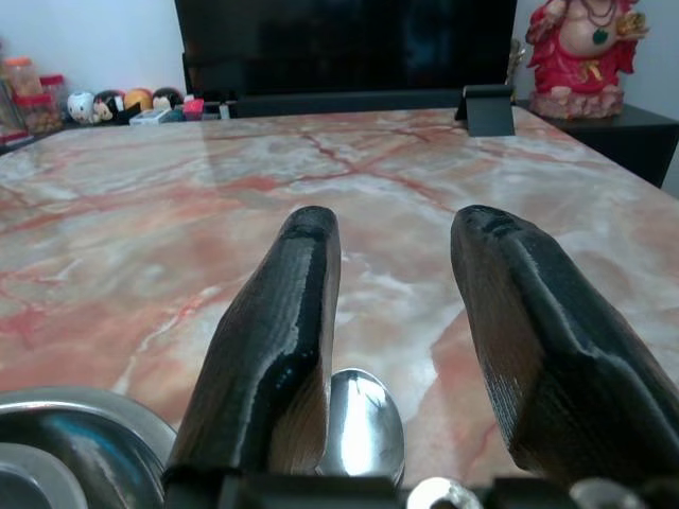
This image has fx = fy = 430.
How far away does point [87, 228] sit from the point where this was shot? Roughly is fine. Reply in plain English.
Point [87, 228] is at a depth of 0.40 meters.
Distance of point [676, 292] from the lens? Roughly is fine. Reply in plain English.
The camera is separated from point [676, 292] by 0.27 meters.
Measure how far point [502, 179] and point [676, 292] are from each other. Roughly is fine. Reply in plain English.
The actual distance between point [502, 179] and point [676, 292] is close to 0.22 meters.
